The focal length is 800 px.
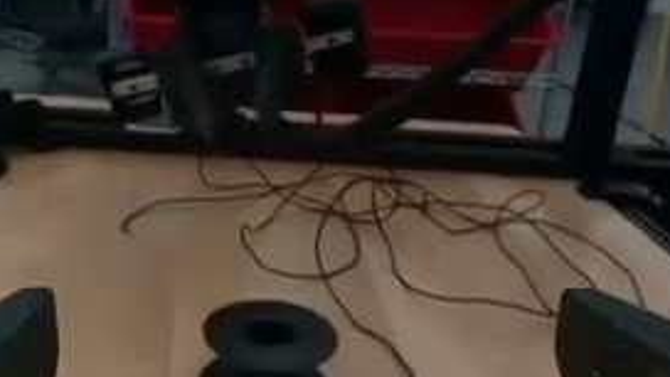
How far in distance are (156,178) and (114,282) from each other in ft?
0.65

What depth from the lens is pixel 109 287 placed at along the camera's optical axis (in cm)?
50.0

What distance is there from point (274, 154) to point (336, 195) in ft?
0.35

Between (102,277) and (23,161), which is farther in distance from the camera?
(23,161)

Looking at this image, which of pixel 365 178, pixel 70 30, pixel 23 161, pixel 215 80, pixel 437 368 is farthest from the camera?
pixel 70 30

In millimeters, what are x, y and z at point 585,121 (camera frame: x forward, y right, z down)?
(795, 236, -64)

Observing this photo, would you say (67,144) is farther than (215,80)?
Yes

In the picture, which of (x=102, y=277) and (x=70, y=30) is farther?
(x=70, y=30)

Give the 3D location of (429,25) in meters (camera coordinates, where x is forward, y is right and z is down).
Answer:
(2.086, 0.236, -0.417)

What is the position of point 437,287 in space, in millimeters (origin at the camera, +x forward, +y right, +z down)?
(559, 68, 67)

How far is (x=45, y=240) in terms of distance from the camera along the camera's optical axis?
1.804 feet

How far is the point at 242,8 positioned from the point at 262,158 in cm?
24.6

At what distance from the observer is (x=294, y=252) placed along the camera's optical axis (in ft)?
1.91

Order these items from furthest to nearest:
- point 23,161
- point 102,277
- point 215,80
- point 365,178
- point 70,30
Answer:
point 70,30 > point 365,178 > point 23,161 > point 215,80 > point 102,277

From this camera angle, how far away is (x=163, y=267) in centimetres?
53.2

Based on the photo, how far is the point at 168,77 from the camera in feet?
1.77

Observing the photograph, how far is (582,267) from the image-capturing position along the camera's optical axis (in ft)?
2.02

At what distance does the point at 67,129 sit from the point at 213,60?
0.26 metres

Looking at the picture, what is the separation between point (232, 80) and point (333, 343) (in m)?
0.23

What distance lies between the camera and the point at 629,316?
99 millimetres

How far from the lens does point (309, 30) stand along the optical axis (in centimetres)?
55.0

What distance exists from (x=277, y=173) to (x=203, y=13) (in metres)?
0.23

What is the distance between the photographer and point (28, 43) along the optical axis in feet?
10.39
